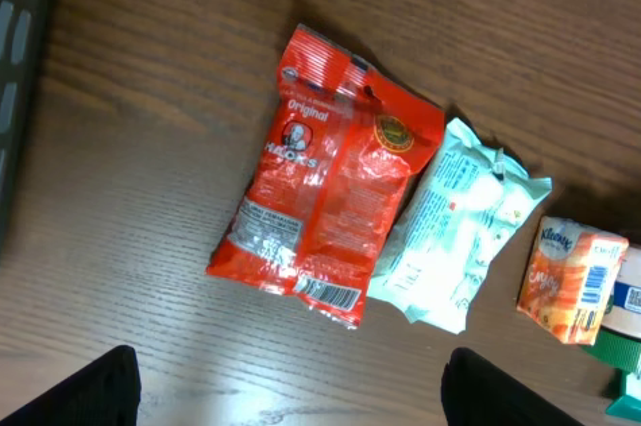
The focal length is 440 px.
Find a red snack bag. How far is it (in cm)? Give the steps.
Pixel: (355, 135)
Endpoints: (290, 292), (373, 67)
Apparent span = sqrt((373 - 290)^2 + (292 - 67)^2) = 240 px
Physical span: about 15.0 cm
Depth = focal length * physical span / apparent span = 440 * 15.0 / 240 = 27.5 cm
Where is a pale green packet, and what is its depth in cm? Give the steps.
Pixel: (478, 196)
Endpoints: (403, 310), (502, 152)
Apparent span = sqrt((502 - 403)^2 + (310 - 152)^2) = 186 px
Physical span: about 12.7 cm
Depth = focal length * physical span / apparent span = 440 * 12.7 / 186 = 30.0 cm
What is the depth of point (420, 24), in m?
0.281
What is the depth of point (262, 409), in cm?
33.6
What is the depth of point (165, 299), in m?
0.310
